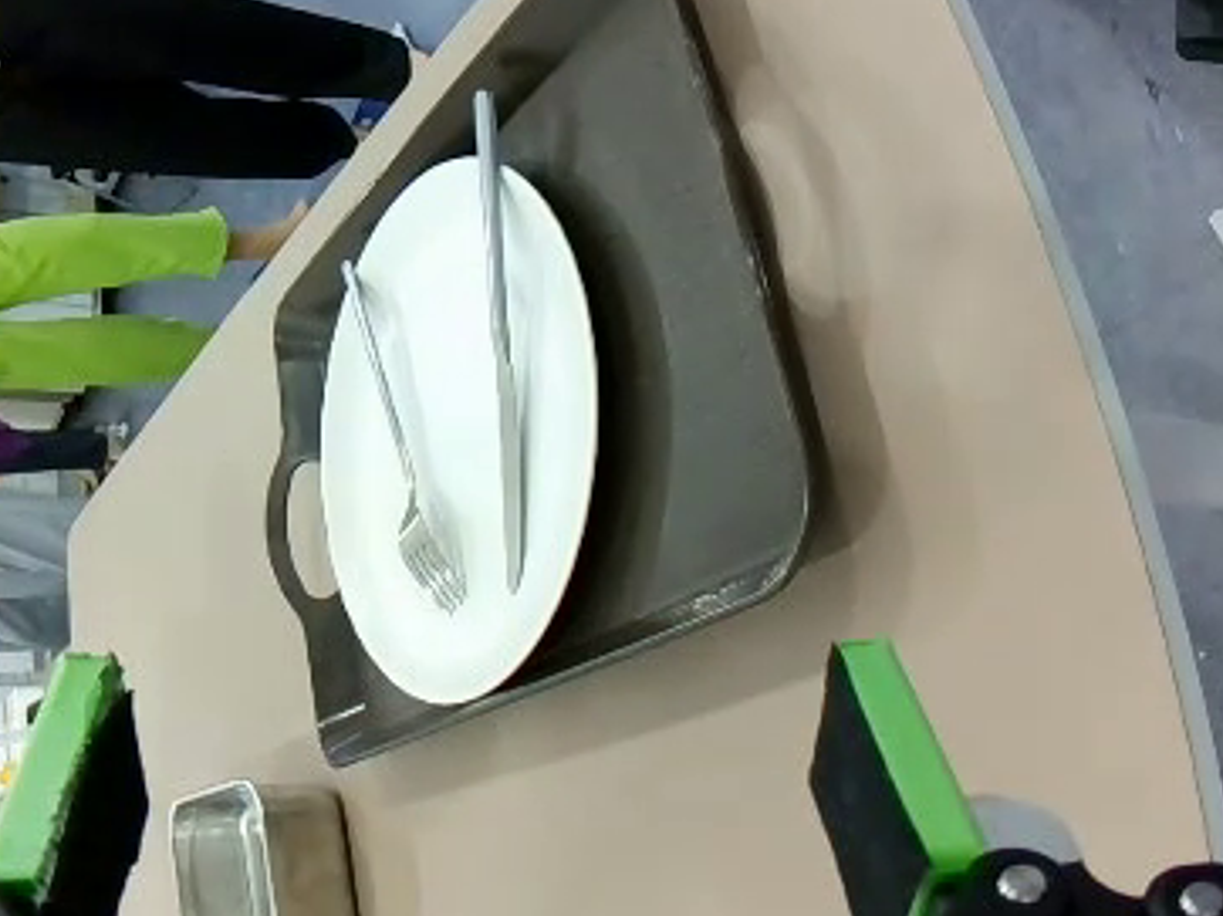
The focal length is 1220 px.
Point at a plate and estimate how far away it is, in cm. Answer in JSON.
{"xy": [423, 288], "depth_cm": 62.1}
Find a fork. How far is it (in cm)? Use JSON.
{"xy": [434, 569], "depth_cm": 59.0}
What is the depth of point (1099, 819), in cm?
29.9
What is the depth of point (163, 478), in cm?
103.7
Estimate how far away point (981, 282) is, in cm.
35.7
